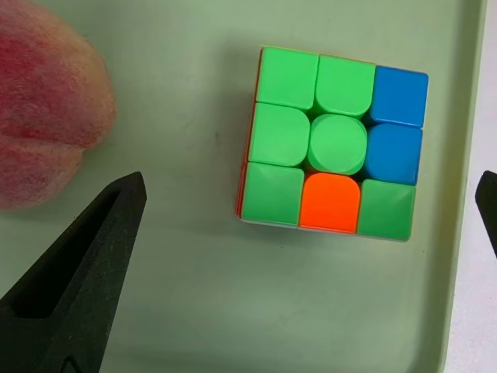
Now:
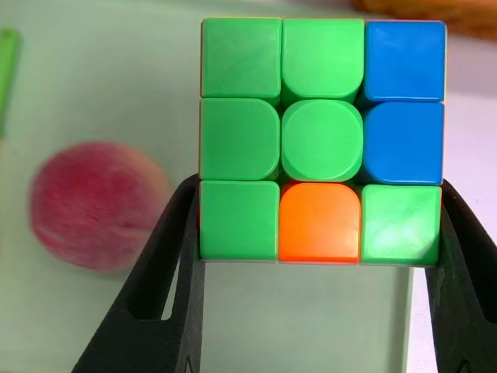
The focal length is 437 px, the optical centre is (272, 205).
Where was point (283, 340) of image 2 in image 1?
[280, 304]
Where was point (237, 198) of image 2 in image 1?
moved
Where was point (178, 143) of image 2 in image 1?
[121, 13]
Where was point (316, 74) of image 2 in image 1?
moved
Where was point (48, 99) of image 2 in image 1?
out of view
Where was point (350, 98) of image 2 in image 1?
moved
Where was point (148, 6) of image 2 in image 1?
out of view
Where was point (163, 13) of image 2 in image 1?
out of view
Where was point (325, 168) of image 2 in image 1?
moved
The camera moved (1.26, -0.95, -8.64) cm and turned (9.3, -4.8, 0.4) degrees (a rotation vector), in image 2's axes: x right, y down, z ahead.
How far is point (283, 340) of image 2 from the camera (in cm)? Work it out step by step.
Same point in image 1: (280, 304)
Lens distortion: small
With the camera's turn undone = (280, 304) rotated by (-9.3, 4.8, -0.4) degrees = (319, 383)
Shift in y = 383 - 340 = 43 px
Pixels from centre = 383 - 205 = 178 px
Depth = (focal length × move down - pixels from centre × move ahead) / shift = (437 × (-0.95) - 178 × (-8.64)) / 43 = (-415.15 - (-1537.92)) / 43 = 1122.77 / 43 = 26.1 cm
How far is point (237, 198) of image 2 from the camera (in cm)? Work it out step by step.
Same point in image 1: it moved, so can't triangulate
Depth by eye ≈ 10.9 cm
